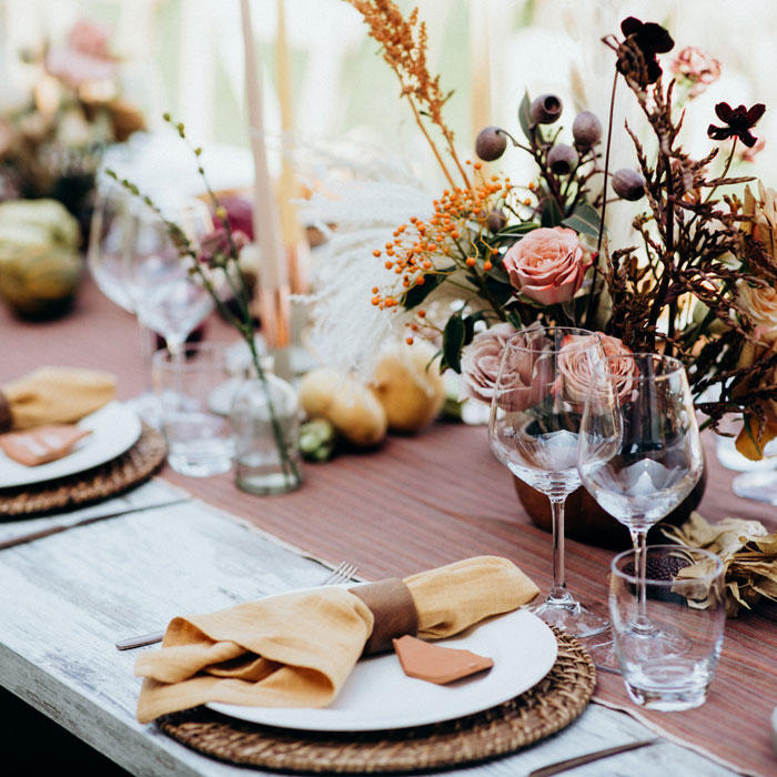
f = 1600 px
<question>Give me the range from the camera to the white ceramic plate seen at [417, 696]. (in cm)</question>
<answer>The camera is 107.8 cm from the white ceramic plate seen at [417, 696].</answer>
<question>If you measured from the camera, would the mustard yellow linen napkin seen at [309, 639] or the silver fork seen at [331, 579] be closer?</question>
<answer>Going with the mustard yellow linen napkin.</answer>
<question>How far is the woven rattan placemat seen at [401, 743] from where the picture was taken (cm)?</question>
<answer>103.9 cm.</answer>
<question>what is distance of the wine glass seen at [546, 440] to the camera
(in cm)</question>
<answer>117.7 cm, roughly.</answer>
